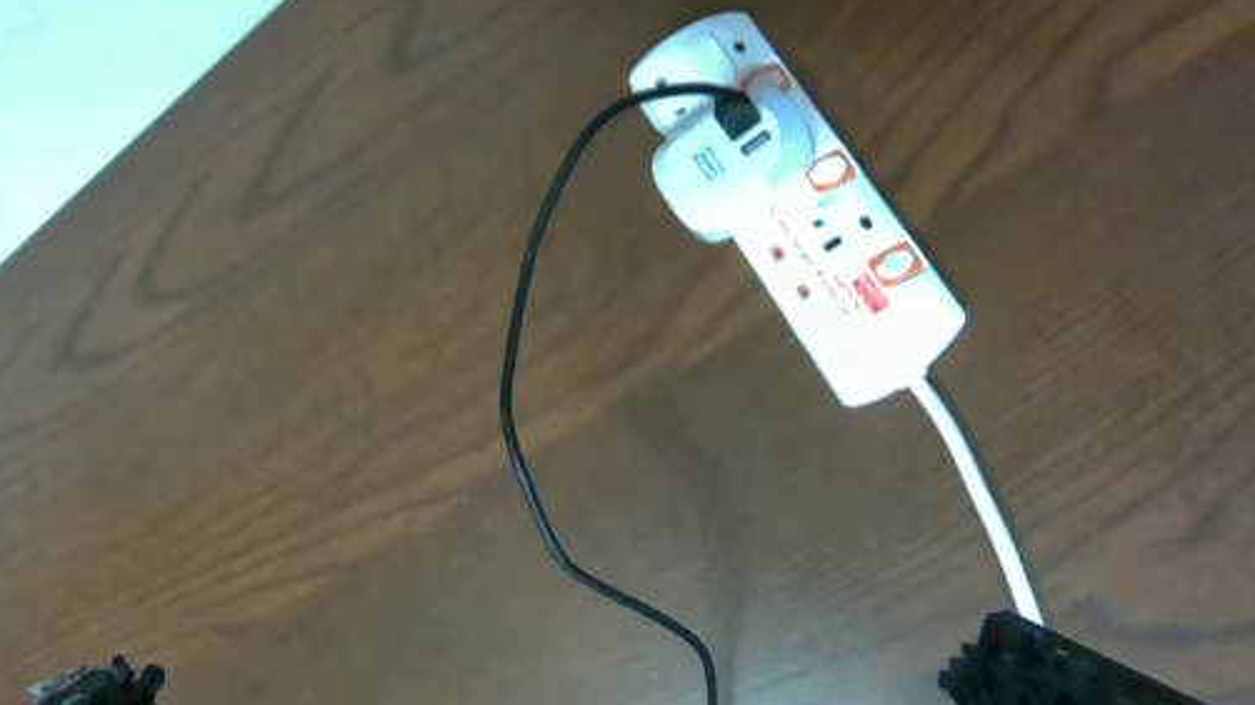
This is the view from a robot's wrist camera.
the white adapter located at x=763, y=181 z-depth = 36.3 centimeters.
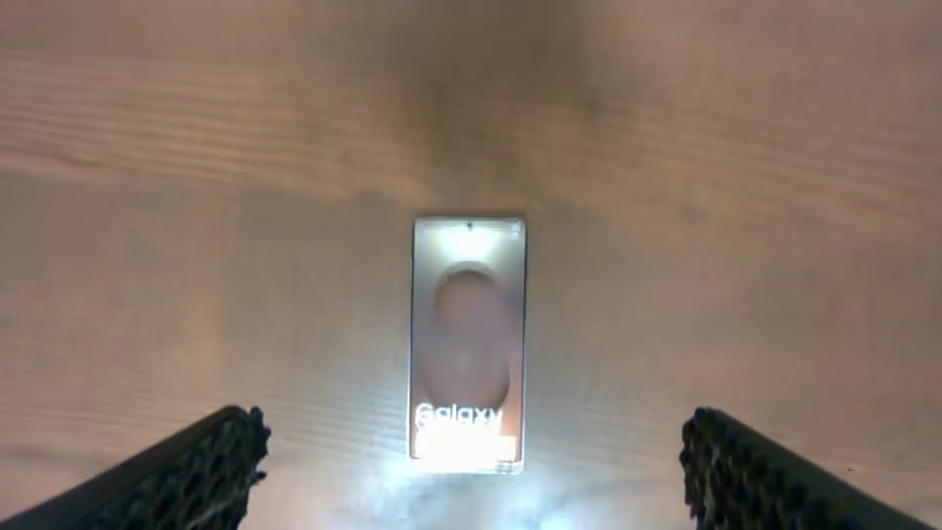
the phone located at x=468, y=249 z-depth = 32.0 centimeters.
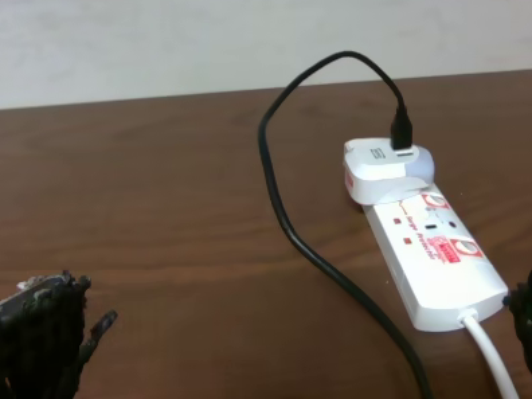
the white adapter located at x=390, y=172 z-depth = 34.4 centimeters.
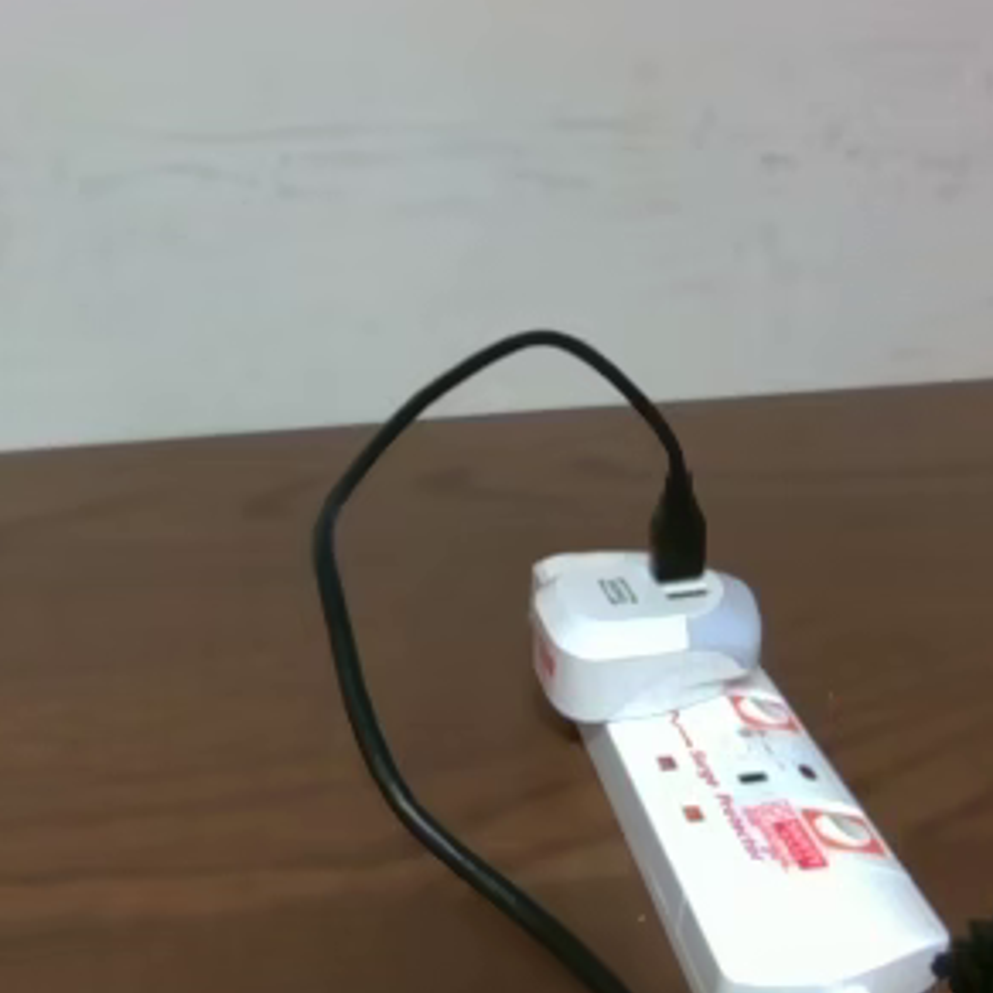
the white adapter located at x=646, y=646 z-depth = 34.3 centimeters.
